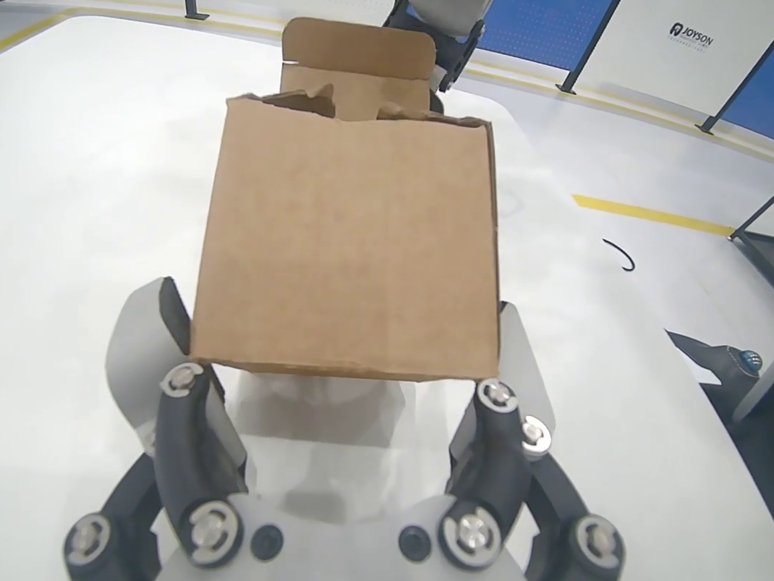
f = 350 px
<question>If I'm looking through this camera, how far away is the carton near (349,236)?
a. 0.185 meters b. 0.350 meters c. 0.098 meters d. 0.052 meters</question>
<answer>c.</answer>
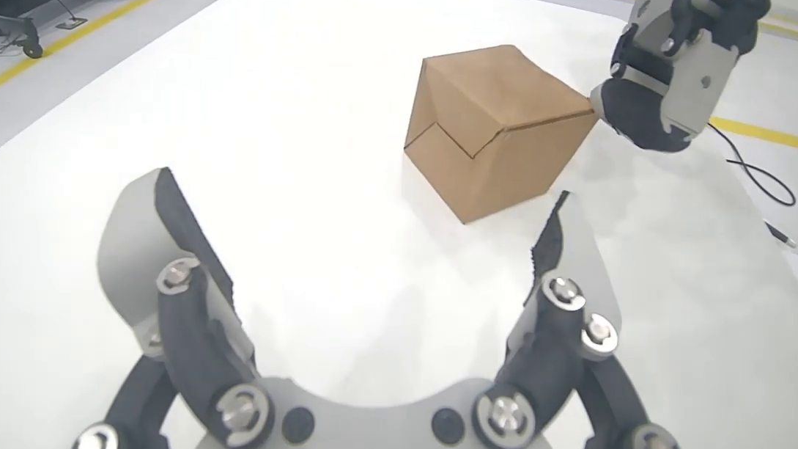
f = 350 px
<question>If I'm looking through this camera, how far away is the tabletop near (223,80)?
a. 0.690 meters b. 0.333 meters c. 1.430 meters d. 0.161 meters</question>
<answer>b.</answer>
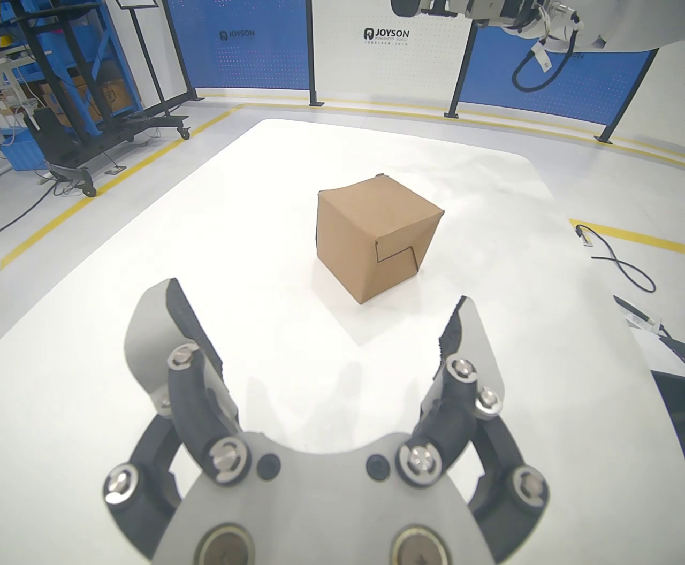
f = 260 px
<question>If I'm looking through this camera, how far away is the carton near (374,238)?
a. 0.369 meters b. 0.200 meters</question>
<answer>b.</answer>
